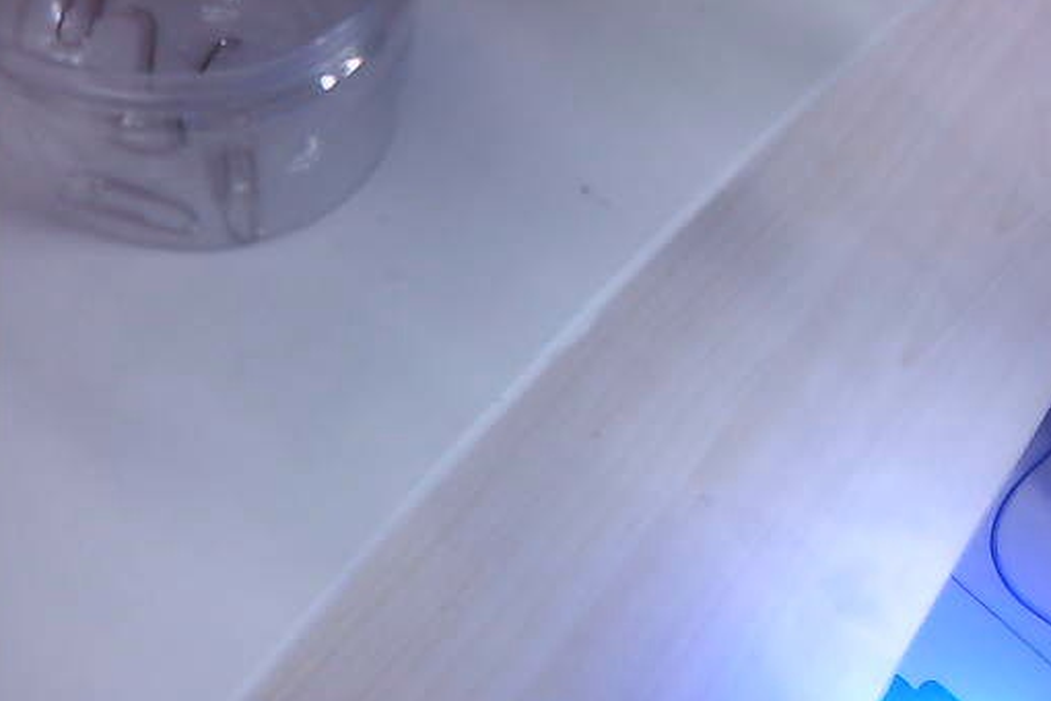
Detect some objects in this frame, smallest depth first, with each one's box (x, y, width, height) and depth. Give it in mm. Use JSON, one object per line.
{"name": "metal paper clip", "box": [62, 173, 136, 70], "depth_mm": 216}
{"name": "metal paper clip", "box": [111, 8, 72, 147], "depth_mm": 220}
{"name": "metal paper clip", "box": [218, 146, 44, 97], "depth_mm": 226}

